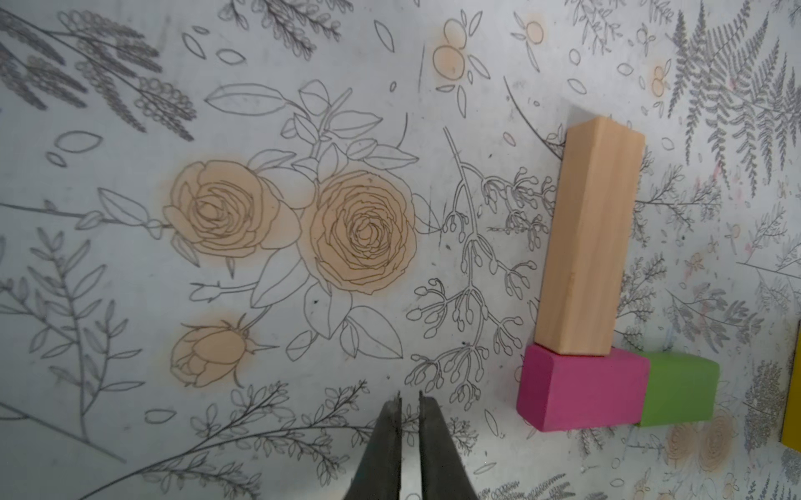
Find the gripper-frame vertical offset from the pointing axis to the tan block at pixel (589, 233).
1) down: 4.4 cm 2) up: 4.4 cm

2

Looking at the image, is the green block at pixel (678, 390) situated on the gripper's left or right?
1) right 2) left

1

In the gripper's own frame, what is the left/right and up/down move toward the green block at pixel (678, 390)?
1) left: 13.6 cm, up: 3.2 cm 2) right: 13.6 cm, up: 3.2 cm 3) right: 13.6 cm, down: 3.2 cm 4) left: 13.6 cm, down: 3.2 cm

3

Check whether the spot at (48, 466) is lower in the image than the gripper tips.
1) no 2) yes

2

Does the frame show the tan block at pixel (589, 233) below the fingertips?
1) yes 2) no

2

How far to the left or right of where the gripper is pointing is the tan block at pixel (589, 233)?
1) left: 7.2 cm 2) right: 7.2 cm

2

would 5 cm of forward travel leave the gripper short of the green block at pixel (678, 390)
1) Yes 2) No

2

